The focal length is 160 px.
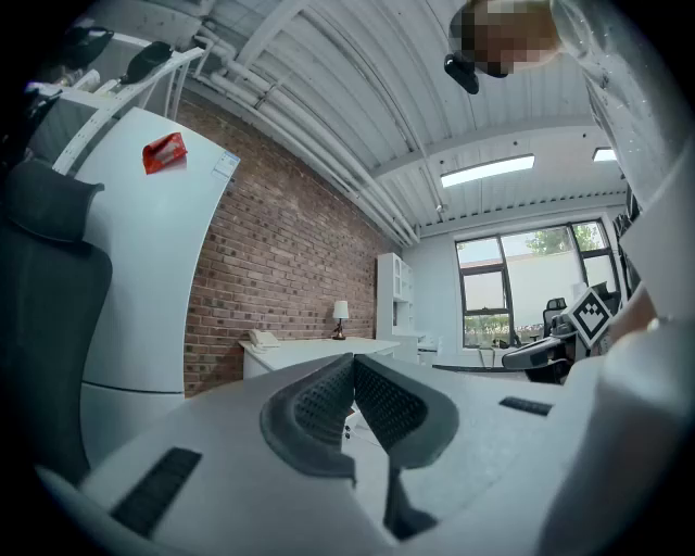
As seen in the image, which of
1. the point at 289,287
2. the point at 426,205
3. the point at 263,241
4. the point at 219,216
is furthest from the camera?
the point at 426,205

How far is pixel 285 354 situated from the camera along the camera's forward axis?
80.3cm

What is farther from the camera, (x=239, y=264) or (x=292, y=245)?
(x=292, y=245)

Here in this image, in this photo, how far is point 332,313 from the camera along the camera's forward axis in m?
1.676

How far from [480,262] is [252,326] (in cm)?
387.0

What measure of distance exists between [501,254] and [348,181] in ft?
10.677

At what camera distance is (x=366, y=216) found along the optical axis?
8.109 ft

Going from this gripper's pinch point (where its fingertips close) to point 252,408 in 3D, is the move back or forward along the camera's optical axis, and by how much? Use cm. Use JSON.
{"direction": "back", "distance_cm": 6.6}

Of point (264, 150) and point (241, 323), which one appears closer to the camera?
point (241, 323)

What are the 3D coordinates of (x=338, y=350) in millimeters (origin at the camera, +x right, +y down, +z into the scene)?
(-87, 502, 1056)

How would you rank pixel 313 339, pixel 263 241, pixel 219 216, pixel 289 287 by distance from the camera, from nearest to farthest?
1. pixel 219 216
2. pixel 263 241
3. pixel 289 287
4. pixel 313 339

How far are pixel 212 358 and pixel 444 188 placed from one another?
10.988ft

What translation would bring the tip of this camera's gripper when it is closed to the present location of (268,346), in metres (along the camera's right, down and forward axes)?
(-0.503, 0.372, 0.773)

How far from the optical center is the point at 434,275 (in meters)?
3.077

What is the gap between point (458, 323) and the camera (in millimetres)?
2635

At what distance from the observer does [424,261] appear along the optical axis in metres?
3.253

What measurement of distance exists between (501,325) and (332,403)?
12.423ft

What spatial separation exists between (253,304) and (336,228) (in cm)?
121.7

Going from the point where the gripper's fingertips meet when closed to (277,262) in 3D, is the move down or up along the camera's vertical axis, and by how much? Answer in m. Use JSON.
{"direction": "up", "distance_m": 0.166}

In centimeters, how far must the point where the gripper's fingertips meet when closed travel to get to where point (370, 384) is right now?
3.2

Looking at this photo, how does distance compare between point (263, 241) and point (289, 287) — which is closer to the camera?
point (263, 241)

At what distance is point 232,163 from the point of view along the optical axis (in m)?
0.468

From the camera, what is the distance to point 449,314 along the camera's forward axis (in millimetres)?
2764

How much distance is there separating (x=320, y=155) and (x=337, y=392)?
6.159 ft

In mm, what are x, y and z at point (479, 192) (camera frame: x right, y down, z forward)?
(2150, -1406, 2167)

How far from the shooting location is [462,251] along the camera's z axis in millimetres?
3100

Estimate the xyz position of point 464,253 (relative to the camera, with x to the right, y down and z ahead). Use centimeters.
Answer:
(239.6, -48.5, 307.1)
